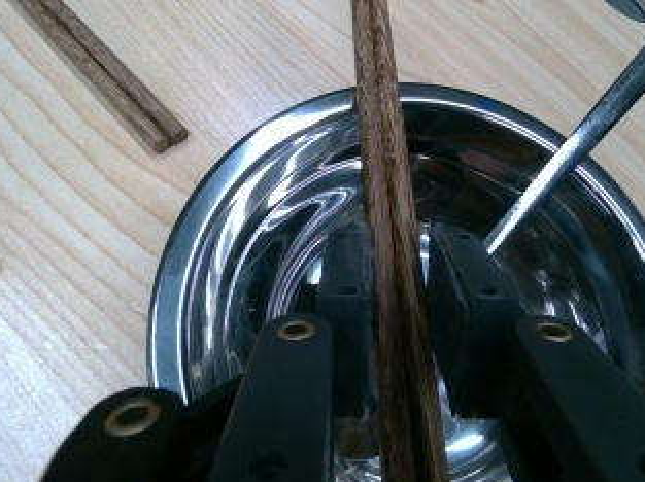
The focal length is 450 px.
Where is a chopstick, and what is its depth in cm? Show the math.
Pixel: (161, 130)
Endpoints: (90, 80), (115, 58)
Size in pixels = sqrt((115 - 90)^2 + (80 - 58)^2) = 33 px
Physical size: about 1.3 cm
Distance from the camera = focal length * physical size / size in pixels = 450 * 1.3 / 33 = 17.7 cm
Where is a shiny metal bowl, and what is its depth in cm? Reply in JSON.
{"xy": [279, 192], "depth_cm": 12.0}
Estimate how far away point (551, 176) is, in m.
0.133
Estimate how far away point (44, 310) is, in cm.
14.0
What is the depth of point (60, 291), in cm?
14.3
